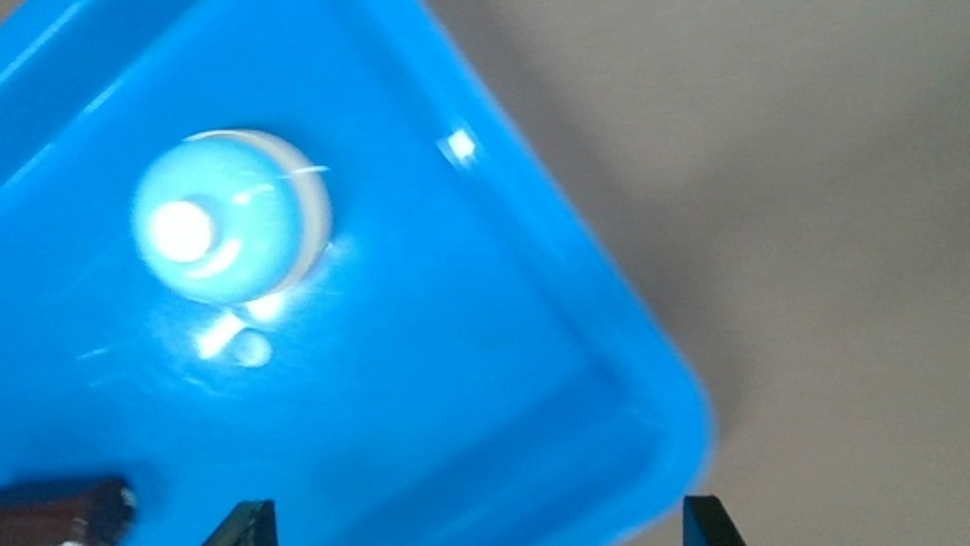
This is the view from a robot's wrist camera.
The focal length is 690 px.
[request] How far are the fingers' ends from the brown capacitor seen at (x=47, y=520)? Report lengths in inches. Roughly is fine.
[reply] 8 in.
